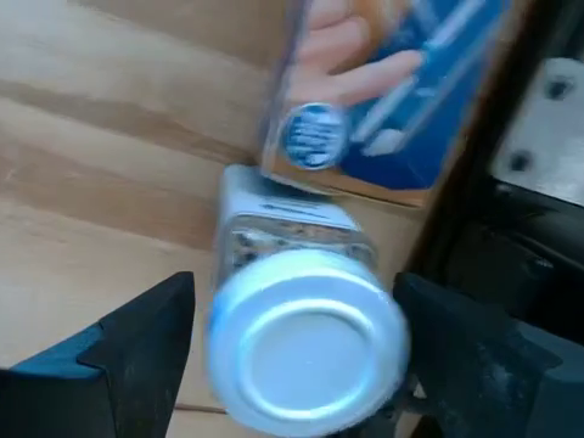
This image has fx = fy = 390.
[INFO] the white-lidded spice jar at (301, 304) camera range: 8.6 centimeters
